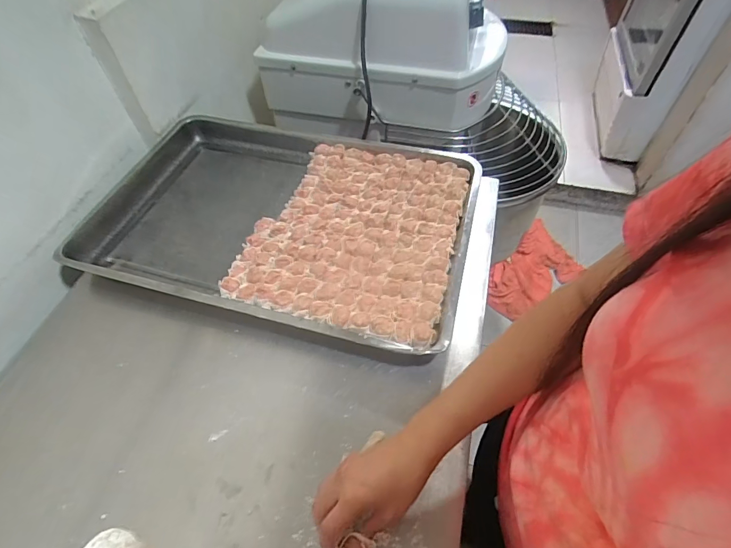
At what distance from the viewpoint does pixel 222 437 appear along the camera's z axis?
0.462 metres

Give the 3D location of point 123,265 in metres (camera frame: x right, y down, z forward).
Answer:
(-0.373, -0.013, 0.607)

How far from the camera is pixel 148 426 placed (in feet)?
1.547

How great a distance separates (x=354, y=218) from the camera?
24.30 inches

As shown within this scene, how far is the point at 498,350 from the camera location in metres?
0.376

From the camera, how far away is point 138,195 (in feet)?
2.299

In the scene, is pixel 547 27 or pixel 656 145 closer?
pixel 656 145

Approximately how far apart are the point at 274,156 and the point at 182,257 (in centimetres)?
27.5

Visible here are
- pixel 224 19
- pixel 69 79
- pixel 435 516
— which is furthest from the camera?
pixel 224 19

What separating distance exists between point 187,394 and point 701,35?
1.752 m

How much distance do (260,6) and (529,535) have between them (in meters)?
1.183

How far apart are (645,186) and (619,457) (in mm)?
1715

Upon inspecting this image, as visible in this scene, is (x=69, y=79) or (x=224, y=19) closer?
(x=69, y=79)

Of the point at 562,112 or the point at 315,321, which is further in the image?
the point at 562,112

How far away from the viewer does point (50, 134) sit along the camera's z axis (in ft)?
2.000

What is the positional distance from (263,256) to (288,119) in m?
0.505

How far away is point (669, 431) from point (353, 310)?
15.17 inches

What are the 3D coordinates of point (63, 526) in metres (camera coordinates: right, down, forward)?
(-0.319, 0.267, 0.416)

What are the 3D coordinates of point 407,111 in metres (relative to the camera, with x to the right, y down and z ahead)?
(0.089, -0.347, 0.841)

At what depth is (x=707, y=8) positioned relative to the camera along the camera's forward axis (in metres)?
1.185

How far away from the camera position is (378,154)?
2.276 feet

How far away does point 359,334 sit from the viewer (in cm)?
49.0

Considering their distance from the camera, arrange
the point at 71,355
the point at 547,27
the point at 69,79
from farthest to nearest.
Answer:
the point at 547,27
the point at 69,79
the point at 71,355
